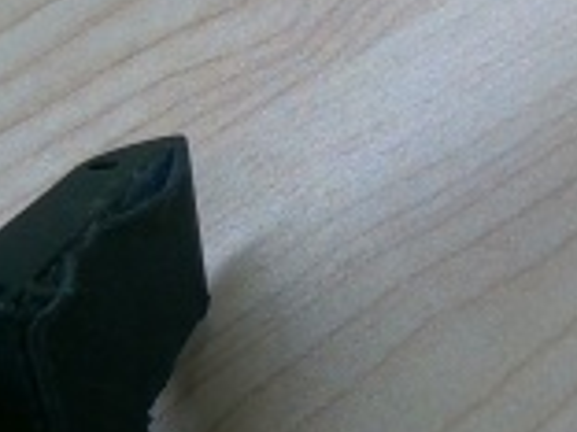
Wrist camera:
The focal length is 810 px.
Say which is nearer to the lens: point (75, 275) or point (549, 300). point (75, 275)
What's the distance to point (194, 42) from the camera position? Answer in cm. 12.5 centimetres
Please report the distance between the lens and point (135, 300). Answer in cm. 7.9 centimetres
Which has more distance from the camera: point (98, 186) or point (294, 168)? point (294, 168)
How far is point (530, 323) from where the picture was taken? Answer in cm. 9.9 centimetres
